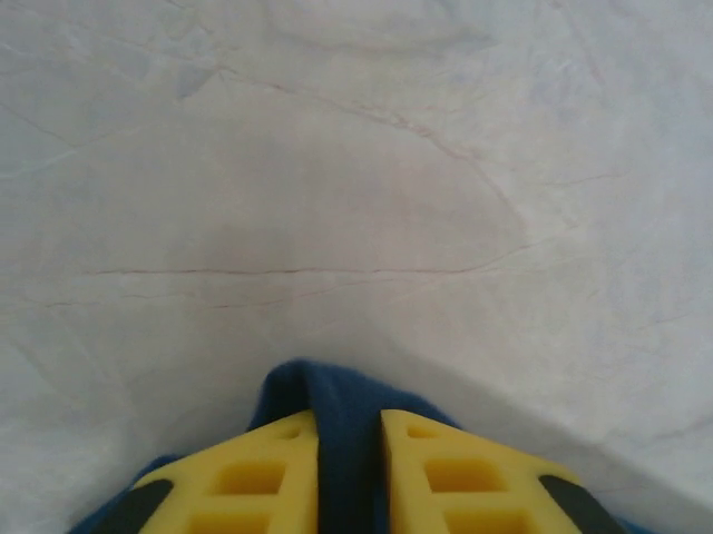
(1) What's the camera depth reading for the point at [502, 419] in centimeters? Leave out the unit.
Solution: 12.8
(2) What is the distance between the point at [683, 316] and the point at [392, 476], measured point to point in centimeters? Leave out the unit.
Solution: 13.2
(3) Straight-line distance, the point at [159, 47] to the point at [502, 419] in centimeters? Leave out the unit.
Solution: 13.6
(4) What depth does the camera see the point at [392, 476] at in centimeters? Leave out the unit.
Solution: 6.8
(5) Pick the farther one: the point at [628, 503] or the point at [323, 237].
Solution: point at [628, 503]
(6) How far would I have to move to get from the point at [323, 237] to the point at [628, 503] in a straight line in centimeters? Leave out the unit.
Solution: 13.0
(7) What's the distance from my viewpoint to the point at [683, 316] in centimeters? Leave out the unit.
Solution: 14.5
